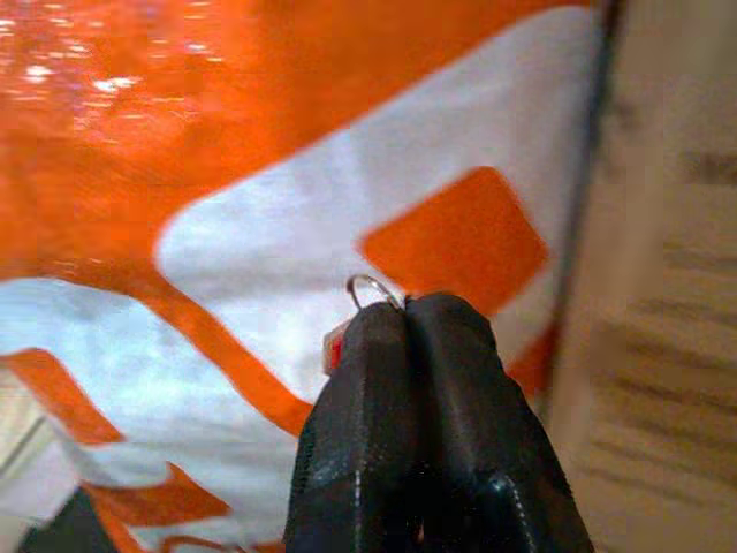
- Checking: how far is pixel column 713, row 343 from my camera right now, in centimetres?
- 12.1 centimetres.
- Could you check if pixel column 435, row 429 is closer to the camera than 4 centimetres?
- No.
- Depth to pixel column 658, row 189, please. Give it in centimetres.
- 10.7 centimetres.
- closer one? pixel column 129, row 47 / pixel column 145, row 206
- Pixel column 129, row 47.
- Check whether the distance from the camera to pixel column 164, row 385 is below 9 centimetres.
- No.
